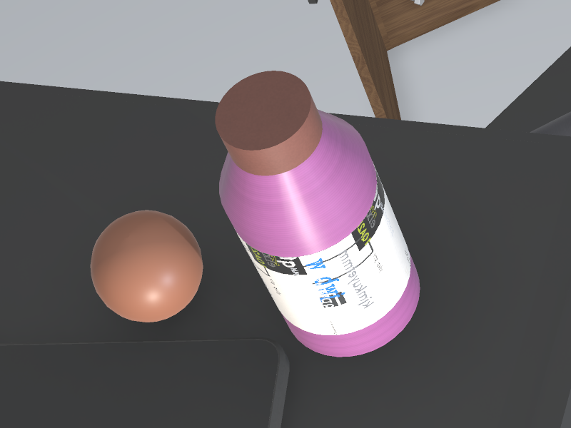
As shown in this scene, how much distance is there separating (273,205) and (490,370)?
0.329 ft

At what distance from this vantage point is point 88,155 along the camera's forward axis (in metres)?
0.640

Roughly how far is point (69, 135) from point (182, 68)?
1.962 metres

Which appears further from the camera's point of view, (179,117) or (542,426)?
(179,117)

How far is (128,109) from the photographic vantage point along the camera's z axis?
0.648 meters

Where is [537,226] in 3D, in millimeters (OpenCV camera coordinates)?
(87, 4, 561)

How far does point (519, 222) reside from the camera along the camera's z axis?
0.564 metres

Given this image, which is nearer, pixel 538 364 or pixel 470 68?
pixel 538 364

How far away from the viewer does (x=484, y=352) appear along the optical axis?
539 millimetres

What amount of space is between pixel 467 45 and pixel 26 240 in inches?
74.38

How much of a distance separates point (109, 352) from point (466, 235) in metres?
0.133

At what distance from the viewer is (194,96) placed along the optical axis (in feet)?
8.386

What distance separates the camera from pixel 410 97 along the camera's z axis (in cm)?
243.0

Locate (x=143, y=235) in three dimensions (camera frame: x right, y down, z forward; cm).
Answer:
(-4.9, 0.7, 55.8)

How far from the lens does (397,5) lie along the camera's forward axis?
8.264 feet

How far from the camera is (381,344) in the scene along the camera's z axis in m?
0.551

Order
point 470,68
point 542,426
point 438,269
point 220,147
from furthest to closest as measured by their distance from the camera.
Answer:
point 470,68
point 220,147
point 438,269
point 542,426
